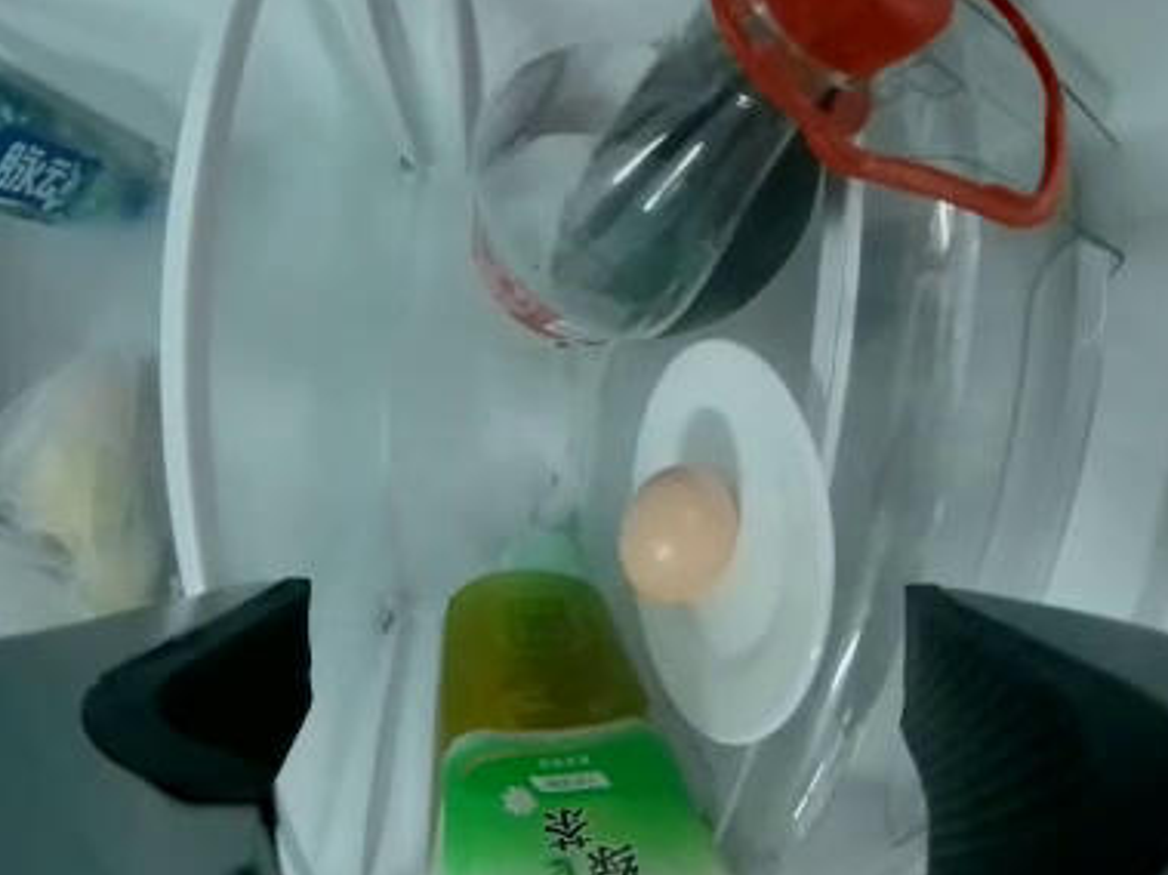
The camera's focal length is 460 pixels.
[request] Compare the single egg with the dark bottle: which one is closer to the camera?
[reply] dark bottle
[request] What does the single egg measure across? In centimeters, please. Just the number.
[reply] 4.2
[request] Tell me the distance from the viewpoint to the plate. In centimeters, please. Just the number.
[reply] 15.7
